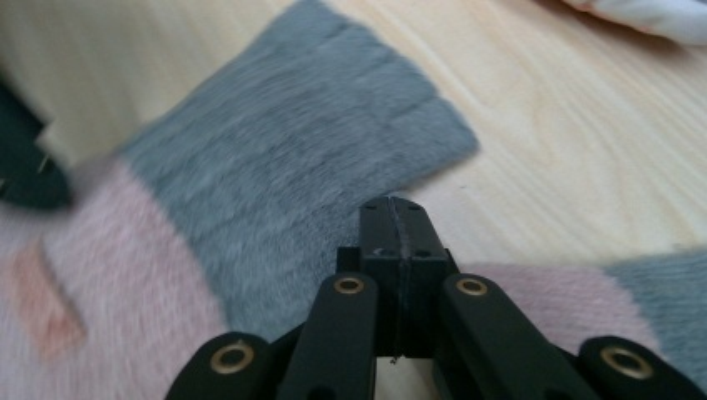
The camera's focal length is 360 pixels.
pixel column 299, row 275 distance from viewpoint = 9.1 centimeters
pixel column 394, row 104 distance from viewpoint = 14.1 centimeters
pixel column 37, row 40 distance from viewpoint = 14.9 centimeters
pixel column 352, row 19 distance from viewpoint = 15.9 centimeters
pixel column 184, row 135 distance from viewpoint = 13.1 centimeters
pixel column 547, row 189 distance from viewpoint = 12.9 centimeters
